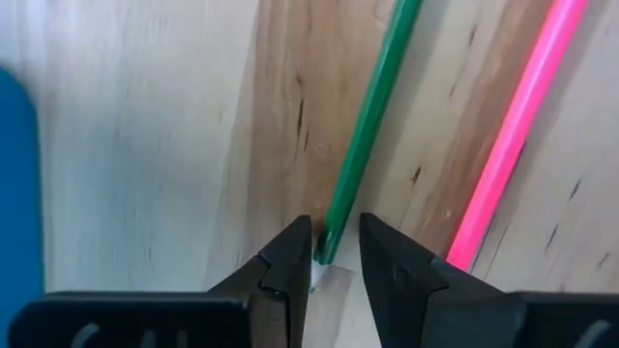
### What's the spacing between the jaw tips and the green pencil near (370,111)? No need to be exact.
Estimated at 4 cm.

